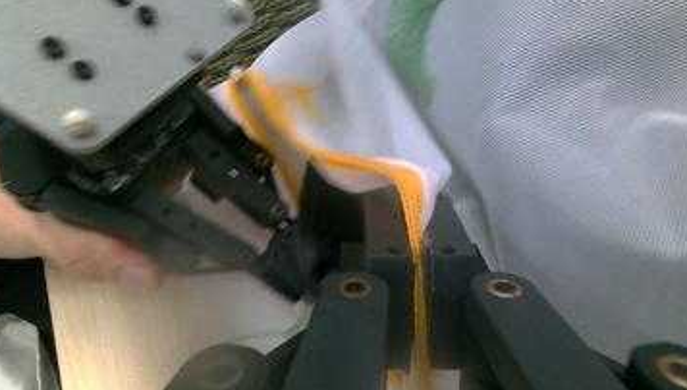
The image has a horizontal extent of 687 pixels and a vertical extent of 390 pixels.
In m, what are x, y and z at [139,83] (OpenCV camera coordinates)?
(-0.047, -0.026, 0.099)

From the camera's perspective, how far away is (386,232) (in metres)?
0.088

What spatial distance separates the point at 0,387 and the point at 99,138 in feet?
0.973

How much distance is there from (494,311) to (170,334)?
0.662 ft

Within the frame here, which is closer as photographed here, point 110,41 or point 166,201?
point 110,41

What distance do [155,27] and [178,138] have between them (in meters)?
0.055

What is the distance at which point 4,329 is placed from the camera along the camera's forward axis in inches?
13.03

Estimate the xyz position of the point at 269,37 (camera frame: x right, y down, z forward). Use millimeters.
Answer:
(-49, -104, 281)

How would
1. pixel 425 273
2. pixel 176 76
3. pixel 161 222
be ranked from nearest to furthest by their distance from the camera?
pixel 425 273 → pixel 176 76 → pixel 161 222

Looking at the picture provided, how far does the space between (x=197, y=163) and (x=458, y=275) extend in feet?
0.384

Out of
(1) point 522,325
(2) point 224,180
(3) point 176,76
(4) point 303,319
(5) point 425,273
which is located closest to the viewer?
(1) point 522,325

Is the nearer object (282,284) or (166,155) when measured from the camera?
(166,155)

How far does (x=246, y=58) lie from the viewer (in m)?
0.283

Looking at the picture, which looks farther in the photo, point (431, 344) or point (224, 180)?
point (224, 180)

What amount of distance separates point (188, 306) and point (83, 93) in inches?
6.25

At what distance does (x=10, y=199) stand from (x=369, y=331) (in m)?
0.162

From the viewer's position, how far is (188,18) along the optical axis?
0.106 meters

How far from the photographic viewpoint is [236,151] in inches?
6.64

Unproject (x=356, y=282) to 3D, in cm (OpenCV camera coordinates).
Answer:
(0.2, 1.5, 7.2)

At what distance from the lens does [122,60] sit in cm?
9.8

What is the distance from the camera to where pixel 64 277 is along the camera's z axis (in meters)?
0.253

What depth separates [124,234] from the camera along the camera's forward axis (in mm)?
143

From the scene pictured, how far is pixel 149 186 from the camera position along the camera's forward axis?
148mm
